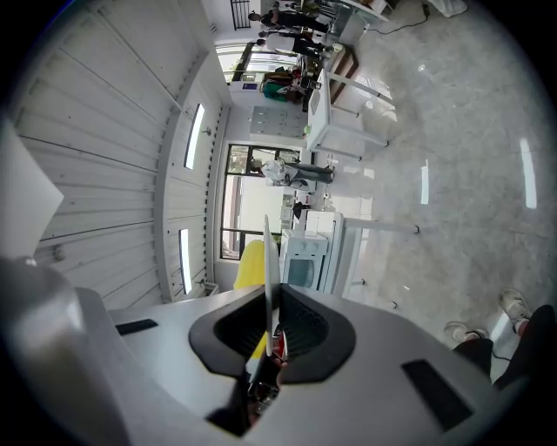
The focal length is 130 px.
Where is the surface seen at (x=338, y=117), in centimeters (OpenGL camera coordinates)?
(118.9, 203.1, -202.1)

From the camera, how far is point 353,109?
1.550m

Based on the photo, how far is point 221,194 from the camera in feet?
12.088

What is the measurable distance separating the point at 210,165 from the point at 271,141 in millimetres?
1862

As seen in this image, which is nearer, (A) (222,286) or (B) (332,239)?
(B) (332,239)

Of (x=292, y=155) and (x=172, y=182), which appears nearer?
(x=172, y=182)

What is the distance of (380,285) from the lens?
1058mm

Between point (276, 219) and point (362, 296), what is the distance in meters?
3.083

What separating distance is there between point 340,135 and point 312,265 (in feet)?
7.906

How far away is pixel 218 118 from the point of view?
313.7 cm

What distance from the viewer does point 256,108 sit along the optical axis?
9.567 ft

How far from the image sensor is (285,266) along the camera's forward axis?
786 mm

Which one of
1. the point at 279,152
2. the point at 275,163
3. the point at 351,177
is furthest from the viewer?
the point at 279,152

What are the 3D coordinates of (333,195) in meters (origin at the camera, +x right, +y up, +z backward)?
(1.042, 0.486, -2.314)

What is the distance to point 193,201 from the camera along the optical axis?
2763 mm

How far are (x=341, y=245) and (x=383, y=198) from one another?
0.987m

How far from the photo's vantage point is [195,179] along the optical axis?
268.7 centimetres
